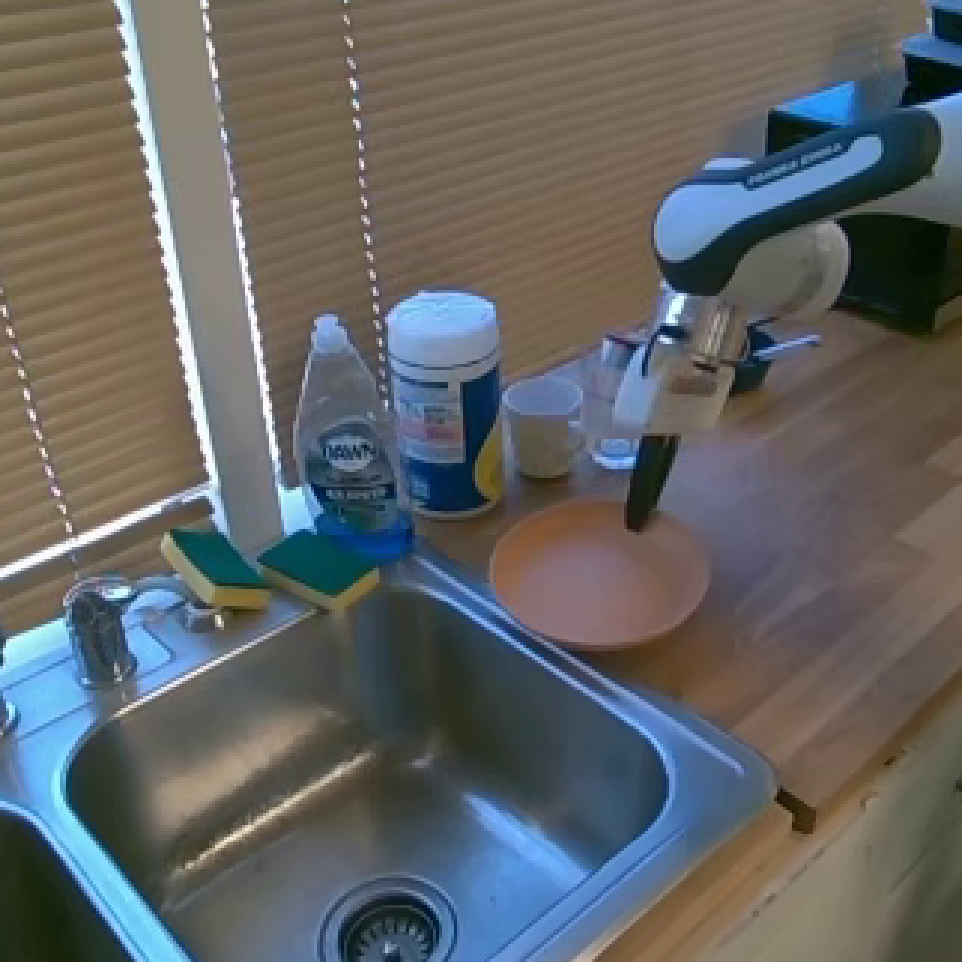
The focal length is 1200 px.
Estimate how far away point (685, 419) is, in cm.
111.5
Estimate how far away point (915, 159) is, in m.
0.826
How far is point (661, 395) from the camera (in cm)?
104.0
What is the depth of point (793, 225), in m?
0.893
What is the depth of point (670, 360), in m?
1.034
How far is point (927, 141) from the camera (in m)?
0.824
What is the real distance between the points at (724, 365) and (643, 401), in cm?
14.2
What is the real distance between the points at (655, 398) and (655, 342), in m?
0.049
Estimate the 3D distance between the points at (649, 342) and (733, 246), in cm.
13.1
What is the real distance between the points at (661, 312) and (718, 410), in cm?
15.3
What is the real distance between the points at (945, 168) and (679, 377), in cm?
32.1
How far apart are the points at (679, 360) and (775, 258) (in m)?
0.136
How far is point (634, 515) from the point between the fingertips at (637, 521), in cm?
1.0
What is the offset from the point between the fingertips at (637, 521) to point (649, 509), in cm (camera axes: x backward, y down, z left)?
1.3, -1.2, -1.0
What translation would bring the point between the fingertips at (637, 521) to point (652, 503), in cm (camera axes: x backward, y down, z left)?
1.1, -1.8, -1.3
